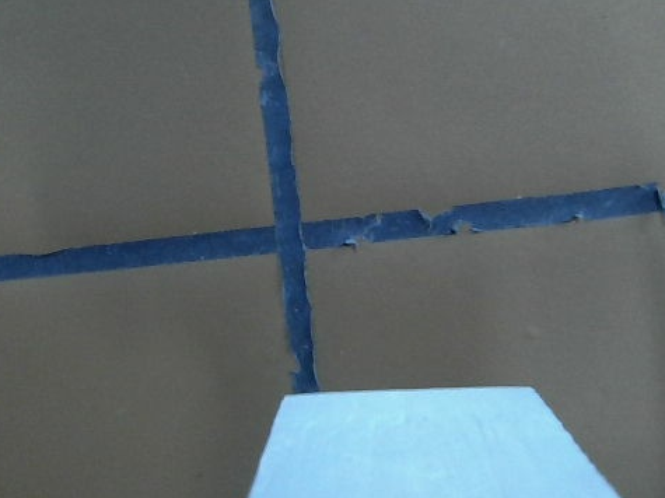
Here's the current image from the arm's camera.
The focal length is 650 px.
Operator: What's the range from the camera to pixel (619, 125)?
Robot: 0.209 m
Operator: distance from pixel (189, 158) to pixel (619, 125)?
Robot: 0.150 m
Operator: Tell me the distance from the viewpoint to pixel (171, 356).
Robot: 0.242 m
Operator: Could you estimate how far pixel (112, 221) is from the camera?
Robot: 0.244 m
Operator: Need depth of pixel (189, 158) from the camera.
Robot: 0.238 m
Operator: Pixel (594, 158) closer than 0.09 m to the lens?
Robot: no
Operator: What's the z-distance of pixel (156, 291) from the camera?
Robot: 0.242 m
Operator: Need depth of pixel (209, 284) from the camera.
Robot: 0.238 m
